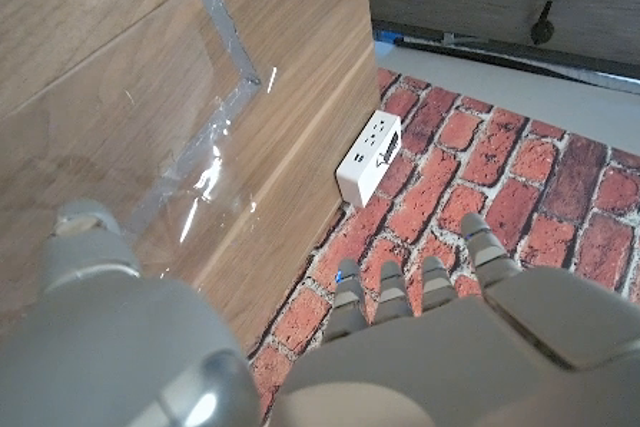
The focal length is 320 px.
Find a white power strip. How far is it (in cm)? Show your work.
Location: (370, 146)
Edges: (351, 147), (387, 168)
Span in pixels = √((387 − 351)² + (168 − 147)²) = 42 px
Actual span ≈ 7.3 cm
Distance = focal length × actual span ÷ span in pixels = 320 × 7.3 ÷ 42 = 55.6 cm
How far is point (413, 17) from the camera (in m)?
1.666
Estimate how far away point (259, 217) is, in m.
0.398
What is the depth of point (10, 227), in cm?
20.0
